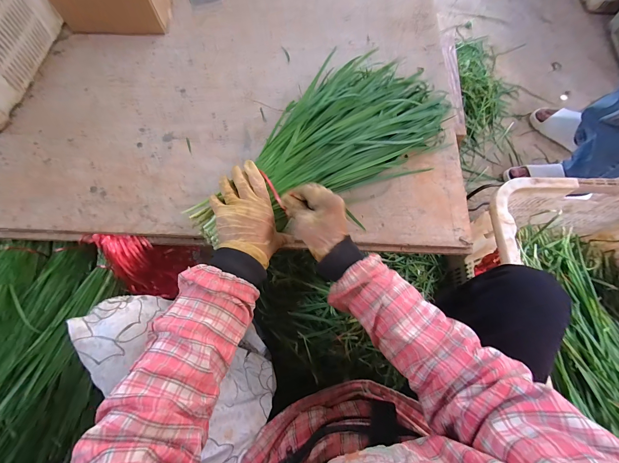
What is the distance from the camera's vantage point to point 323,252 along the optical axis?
13.60 inches

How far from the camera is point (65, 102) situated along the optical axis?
0.590 meters

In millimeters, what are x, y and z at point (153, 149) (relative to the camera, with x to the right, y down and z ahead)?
(-307, -161, 541)

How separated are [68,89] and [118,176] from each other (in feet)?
0.903

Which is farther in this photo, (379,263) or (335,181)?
(335,181)

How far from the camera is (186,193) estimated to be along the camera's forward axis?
0.510m

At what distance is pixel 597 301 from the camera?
63.0 cm

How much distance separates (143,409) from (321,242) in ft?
0.769

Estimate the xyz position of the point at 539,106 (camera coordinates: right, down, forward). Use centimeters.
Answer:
(87.0, -47.6, 104.5)

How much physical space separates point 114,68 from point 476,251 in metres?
0.907

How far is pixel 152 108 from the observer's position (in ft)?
1.918

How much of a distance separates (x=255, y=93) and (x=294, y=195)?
349mm

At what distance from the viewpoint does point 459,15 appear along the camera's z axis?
48.78 inches

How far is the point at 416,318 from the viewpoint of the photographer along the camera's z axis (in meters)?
0.314

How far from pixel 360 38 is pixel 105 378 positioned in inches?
31.10

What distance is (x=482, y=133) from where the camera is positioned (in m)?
1.010

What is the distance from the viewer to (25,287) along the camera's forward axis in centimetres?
52.1

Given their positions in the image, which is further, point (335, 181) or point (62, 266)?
point (62, 266)

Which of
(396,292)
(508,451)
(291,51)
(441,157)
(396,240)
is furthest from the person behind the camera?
(291,51)

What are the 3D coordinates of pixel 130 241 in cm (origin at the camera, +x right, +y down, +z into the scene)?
(-31.6, 1.8, 48.8)

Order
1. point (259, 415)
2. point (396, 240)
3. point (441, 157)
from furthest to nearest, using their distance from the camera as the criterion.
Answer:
point (441, 157) → point (396, 240) → point (259, 415)

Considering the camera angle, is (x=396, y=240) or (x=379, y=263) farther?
(x=396, y=240)

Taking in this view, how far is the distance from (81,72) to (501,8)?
1639 millimetres
